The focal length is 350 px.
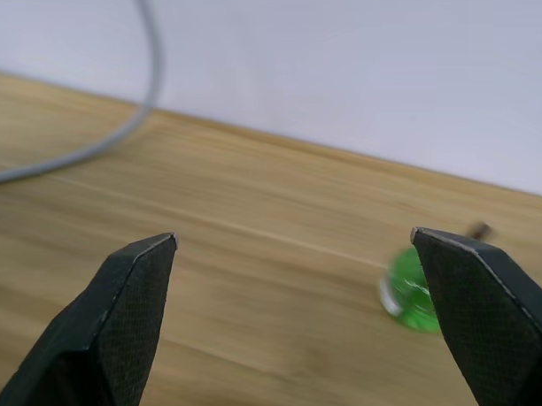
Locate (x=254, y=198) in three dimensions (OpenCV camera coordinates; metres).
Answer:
(-0.013, -0.004, 0.267)

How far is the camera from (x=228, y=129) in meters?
0.32

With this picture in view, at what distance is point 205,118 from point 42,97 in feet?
0.57

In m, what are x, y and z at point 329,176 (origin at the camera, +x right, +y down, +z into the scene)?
(0.048, -0.022, 0.288)

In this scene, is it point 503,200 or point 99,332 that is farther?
point 503,200

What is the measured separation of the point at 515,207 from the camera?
0.28m

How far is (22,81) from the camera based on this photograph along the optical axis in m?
0.37

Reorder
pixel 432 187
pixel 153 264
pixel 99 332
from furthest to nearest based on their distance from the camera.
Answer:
pixel 432 187 > pixel 153 264 > pixel 99 332

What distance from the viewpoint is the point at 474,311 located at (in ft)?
0.24

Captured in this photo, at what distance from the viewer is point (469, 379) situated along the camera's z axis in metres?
0.08

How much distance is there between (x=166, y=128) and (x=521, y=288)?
30.1cm

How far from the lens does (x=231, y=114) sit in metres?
0.34

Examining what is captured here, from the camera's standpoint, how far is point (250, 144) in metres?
0.31

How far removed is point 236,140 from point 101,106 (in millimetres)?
142

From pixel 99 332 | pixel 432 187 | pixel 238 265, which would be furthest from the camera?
pixel 432 187

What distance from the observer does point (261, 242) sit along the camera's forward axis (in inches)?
9.41

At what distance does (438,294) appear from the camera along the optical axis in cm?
9.0

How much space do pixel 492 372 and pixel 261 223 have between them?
0.19m

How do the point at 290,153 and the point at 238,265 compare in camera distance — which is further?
the point at 290,153

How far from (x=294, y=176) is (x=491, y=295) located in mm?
222

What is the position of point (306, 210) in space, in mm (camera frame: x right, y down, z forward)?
(27, 5, 262)

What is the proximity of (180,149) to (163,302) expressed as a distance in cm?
22.5

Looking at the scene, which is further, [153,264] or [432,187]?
[432,187]
